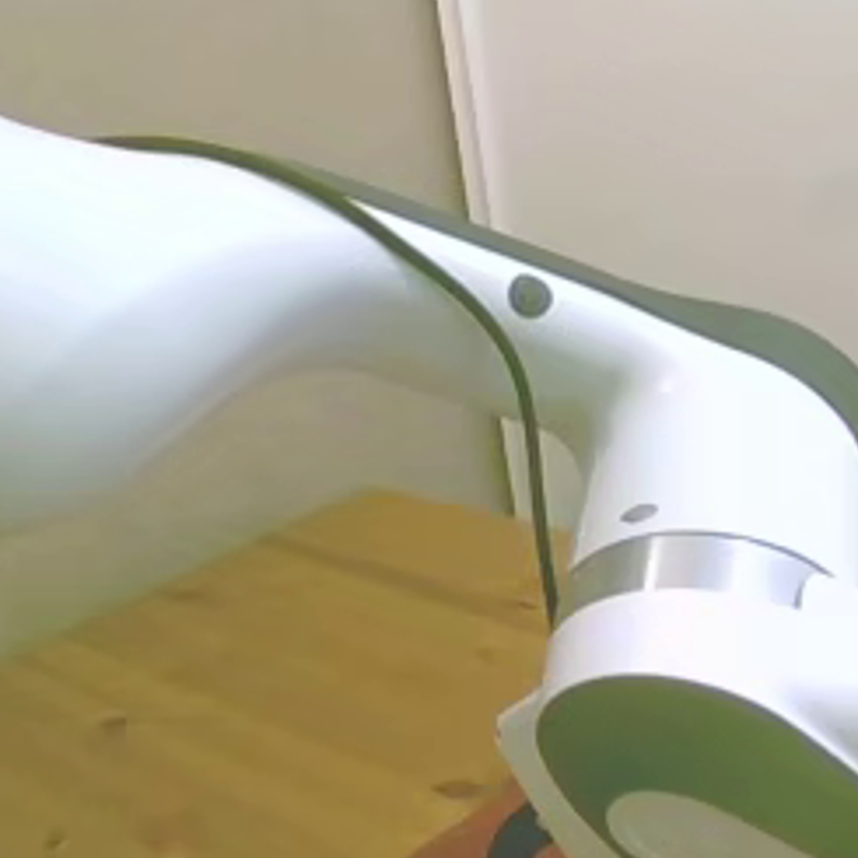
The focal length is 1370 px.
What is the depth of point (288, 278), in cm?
37.8
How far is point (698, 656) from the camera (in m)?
0.37
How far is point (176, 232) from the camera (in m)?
0.35
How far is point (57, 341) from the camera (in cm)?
31.7
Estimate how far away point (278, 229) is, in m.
0.38
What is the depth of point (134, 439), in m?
0.34
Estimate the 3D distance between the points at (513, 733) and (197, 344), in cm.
27.2
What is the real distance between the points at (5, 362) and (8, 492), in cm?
3.5
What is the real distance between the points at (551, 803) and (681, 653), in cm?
21.4
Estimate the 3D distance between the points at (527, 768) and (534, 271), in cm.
23.1
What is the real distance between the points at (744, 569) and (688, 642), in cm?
2.9
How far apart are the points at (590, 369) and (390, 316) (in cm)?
6.7
